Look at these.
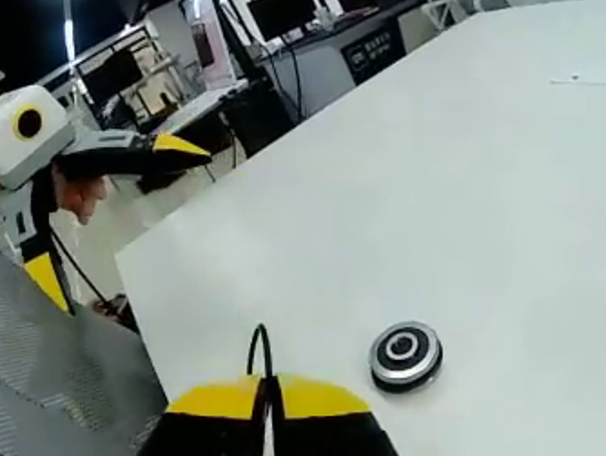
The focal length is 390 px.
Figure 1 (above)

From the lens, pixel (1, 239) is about 0.279 m away.
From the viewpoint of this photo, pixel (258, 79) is 0.851 m away.
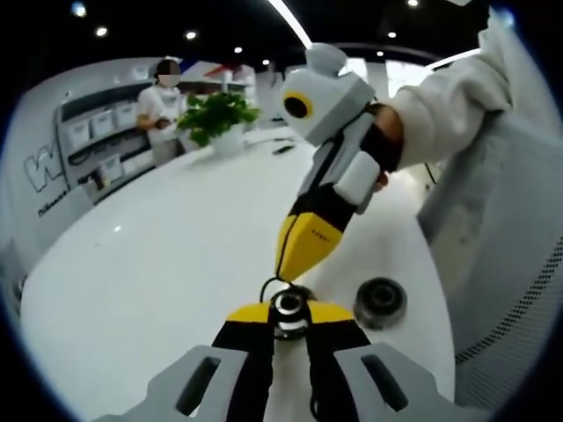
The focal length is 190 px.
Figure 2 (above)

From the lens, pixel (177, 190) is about 0.456 m away.
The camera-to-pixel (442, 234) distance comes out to 0.175 m.
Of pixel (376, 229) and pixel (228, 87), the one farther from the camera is pixel (228, 87).
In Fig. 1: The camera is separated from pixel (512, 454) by 0.143 m.
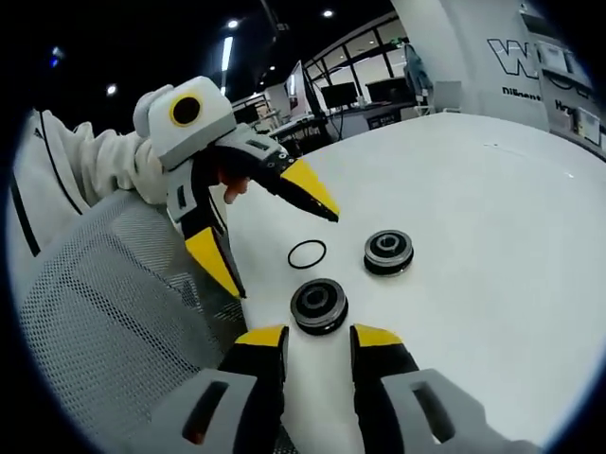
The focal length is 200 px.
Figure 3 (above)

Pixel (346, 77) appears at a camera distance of 3.532 m.
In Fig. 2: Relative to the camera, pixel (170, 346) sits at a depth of 0.107 m.
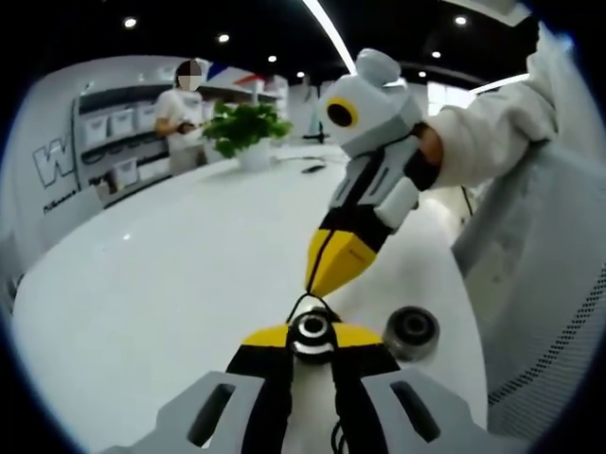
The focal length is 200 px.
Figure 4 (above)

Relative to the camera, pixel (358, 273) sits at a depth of 0.129 m.
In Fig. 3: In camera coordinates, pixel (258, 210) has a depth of 0.366 m.
